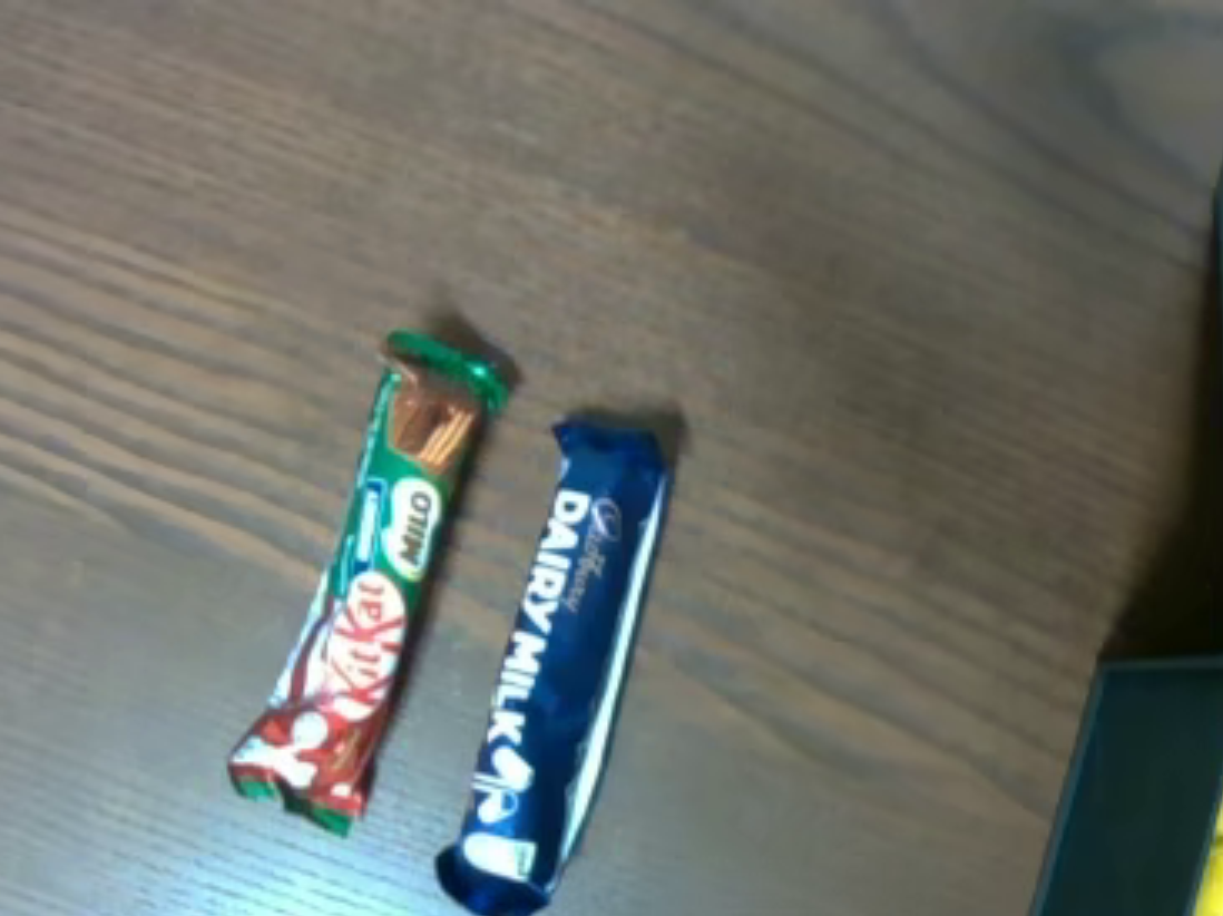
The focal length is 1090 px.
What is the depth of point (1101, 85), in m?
0.359
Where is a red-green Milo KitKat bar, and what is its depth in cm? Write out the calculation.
Position in the image: (302, 757)
Opposite edges: (288, 805), (459, 352)
Span in pixels = √((459 - 288)² + (805 - 352)²) = 484 px
Physical span ≈ 13.7 cm
Distance = focal length × physical span / span in pixels = 1090 × 13.7 / 484 = 30.9 cm
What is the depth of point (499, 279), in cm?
33.4
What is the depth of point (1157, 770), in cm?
30.1
